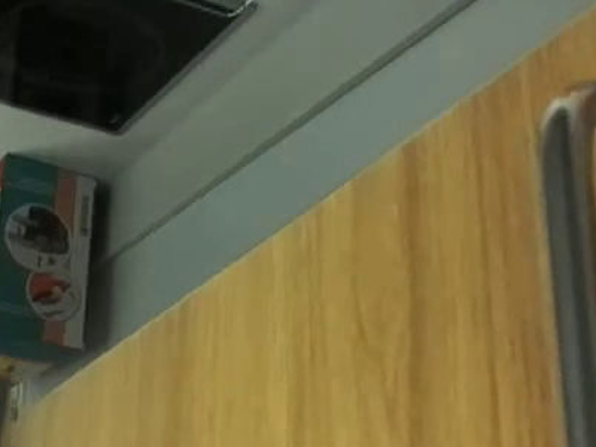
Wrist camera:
distance from the surface at (125, 203) to the surface at (422, 27) = 1.7 ft
3D dist the surface at (0, 109) to the surface at (192, 189) = 0.8 ft
estimated depth of the surface at (422, 27) = 3.2 ft
the surface at (0, 109) distance from viewpoint = 4.2 ft
